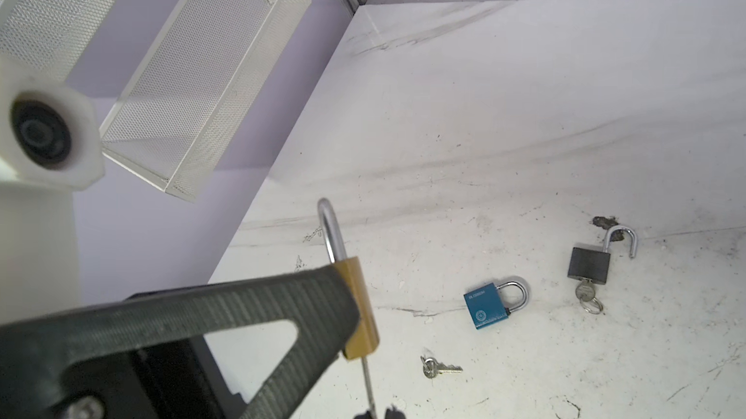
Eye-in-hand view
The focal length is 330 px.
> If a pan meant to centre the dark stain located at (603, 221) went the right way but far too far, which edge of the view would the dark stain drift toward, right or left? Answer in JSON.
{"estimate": "left"}
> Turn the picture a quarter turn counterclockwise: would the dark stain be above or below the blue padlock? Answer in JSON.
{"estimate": "above"}
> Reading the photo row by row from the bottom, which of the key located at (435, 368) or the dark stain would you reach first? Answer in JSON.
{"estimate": "the key"}
